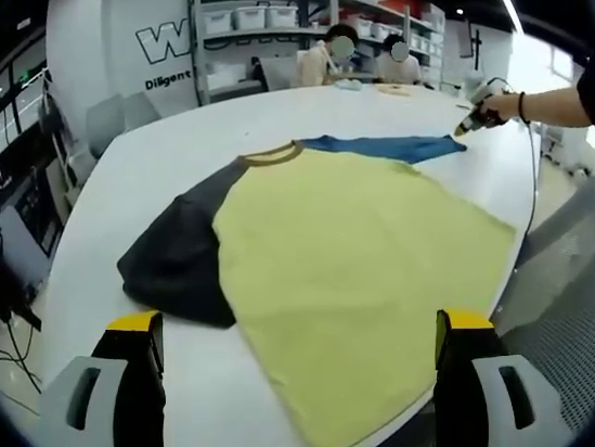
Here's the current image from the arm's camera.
Operator: Is the separation between pixel [350, 361] and the camera under 8 centimeters? Return a boolean.
Robot: false
Operator: whats closer to the camera pixel [295, 166] or pixel [243, 139]
Robot: pixel [295, 166]
Operator: Pixel [234, 272] and the white worktop @ [155, 158]: distance?
Robot: 43.5 centimeters
